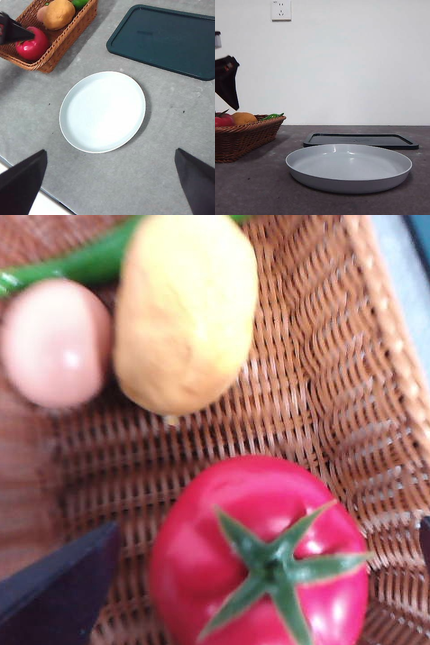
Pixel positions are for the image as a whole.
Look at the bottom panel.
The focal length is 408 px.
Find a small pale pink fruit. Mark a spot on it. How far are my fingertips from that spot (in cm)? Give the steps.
Where the fingertips would meet: pixel (274, 530), depth ~ 12.3 cm
Small pale pink fruit: pixel (57, 341), depth ~ 17.1 cm
Ahead = object depth - fingertip depth = 17.1 - 12.3 = 4.8 cm
Right of the fingertips ~ -9.0 cm
Down from the fingertips ~ -6.7 cm
Straight-line distance = sqrt(ahead**2 + right**2 + down**2) = sqrt(4.8**2 + (-9.0)**2 + (-6.7)**2) = 12.2 cm
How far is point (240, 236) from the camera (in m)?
0.18
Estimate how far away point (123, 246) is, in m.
0.20
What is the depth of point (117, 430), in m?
0.20
